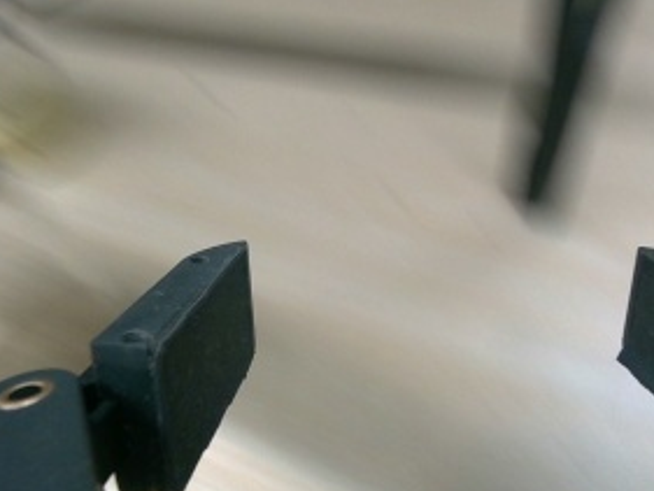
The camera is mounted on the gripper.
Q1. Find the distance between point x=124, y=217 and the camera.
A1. 22.5 cm

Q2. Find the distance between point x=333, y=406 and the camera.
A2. 15.1 cm

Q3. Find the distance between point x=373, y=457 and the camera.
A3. 13.9 cm

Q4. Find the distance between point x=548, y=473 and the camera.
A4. 12.6 cm

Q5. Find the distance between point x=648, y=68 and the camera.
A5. 23.0 cm

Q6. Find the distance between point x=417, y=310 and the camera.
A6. 16.7 cm

